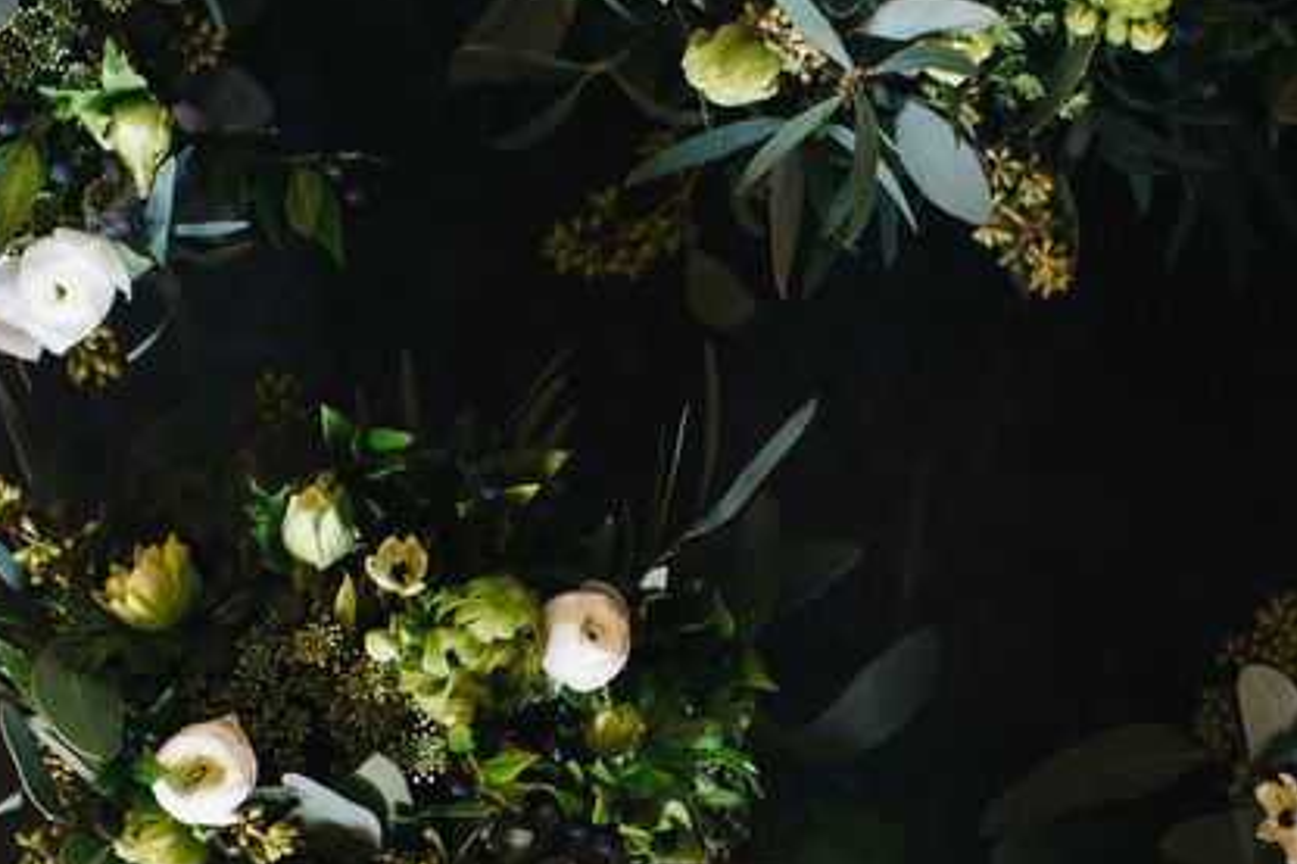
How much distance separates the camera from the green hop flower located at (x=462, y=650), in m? 0.743
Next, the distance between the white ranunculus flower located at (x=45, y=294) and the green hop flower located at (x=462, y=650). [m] 0.174
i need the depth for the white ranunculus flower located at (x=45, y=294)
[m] 0.789
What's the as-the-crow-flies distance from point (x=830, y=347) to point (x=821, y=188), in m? 0.163
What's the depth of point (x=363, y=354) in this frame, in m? 1.003
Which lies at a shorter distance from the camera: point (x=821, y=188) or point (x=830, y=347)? point (x=821, y=188)
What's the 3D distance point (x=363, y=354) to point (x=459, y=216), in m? 0.067
